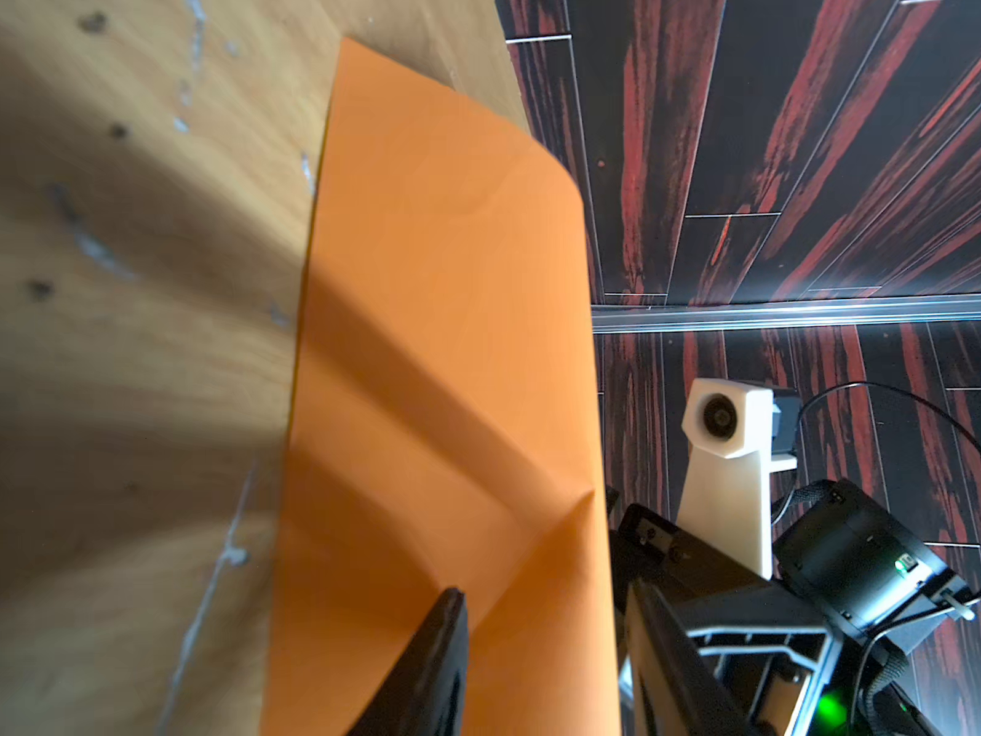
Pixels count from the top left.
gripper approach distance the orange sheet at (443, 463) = 20 mm.
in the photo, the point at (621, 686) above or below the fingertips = Below.
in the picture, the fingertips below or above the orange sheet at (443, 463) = Below.
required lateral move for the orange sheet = Left.
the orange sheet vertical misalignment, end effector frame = Up: 22 mm.
